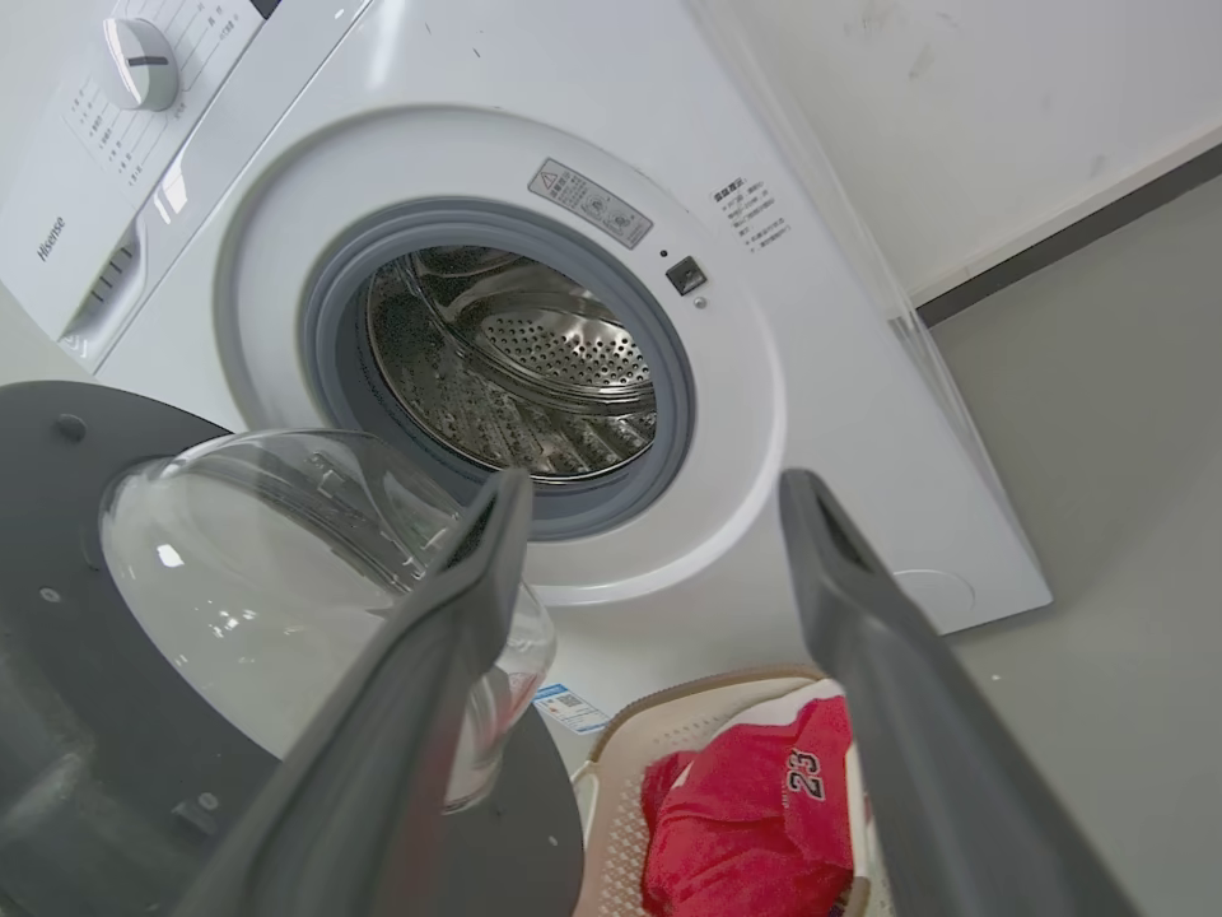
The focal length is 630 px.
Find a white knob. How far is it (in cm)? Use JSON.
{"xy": [136, 74], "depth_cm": 38.7}
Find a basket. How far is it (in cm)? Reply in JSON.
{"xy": [668, 724], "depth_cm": 66.2}
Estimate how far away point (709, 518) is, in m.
0.582
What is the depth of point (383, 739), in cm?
6.6
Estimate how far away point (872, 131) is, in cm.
87.0
